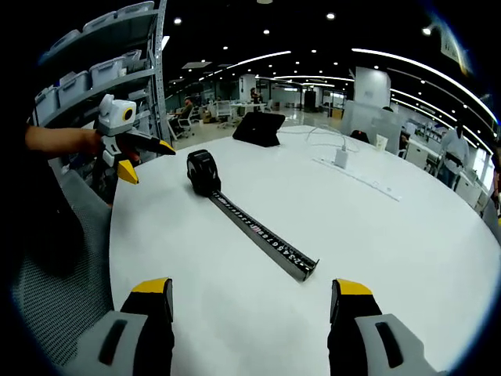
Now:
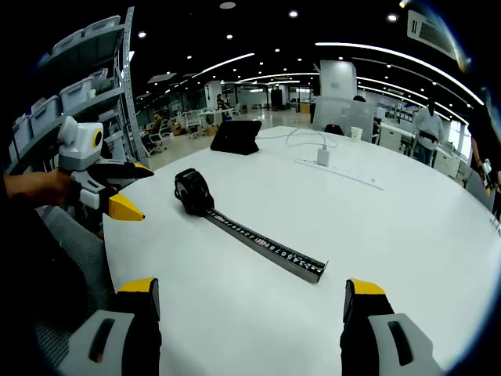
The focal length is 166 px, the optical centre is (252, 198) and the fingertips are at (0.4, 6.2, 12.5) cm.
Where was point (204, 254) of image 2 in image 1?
[199, 232]
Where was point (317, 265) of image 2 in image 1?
[307, 262]
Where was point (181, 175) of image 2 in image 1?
[192, 154]
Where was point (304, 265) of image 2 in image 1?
[293, 260]
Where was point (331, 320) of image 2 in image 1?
[318, 321]
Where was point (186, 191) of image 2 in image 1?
[195, 170]
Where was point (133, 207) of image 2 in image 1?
[133, 172]
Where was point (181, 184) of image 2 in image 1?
[191, 163]
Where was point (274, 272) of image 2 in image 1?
[263, 263]
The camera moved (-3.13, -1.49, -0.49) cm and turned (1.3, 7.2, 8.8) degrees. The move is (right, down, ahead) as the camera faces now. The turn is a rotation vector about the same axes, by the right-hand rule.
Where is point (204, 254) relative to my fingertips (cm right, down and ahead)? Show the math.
In image 1: (199, 232)
Lens distortion: small
Corrected for the turn = (199, 232) rotated by (-1.3, -7.2, -8.8) degrees = (181, 247)
Shift in x = 181 - 204 = -23 px
Pixels from centre = 181 - 252 = -71 px
Depth = (focal length · move right - pixels from centre · move ahead) / shift = (166 · (-3.13) - (-71) · (-0.49)) / (-23) = (-519.58 - 34.79) / (-23) = -554.37 / (-23) = 24.1 cm
Right of the camera ≈ -7.4 cm
Down from the camera ≈ 8.7 cm
From the fingertips = (right, down, depth) - fingertips = (-7.4, 8.7, 24.1) - (0.4, 6.2, 12.5) = (-7.8, 2.5, 11.6) cm
Between the fingers? no
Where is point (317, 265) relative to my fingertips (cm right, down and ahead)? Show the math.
In image 1: (307, 262)
Lens distortion: too large to triangulate
Depth ≈ 19.5 cm
Right of the camera ≈ 8.7 cm
Down from the camera ≈ 8.9 cm
From the fingertips = (right, down, depth) - fingertips = (8.7, 8.9, 19.5) - (0.4, 6.2, 12.5) = (8.3, 2.7, 7.0) cm
Between the fingers? no
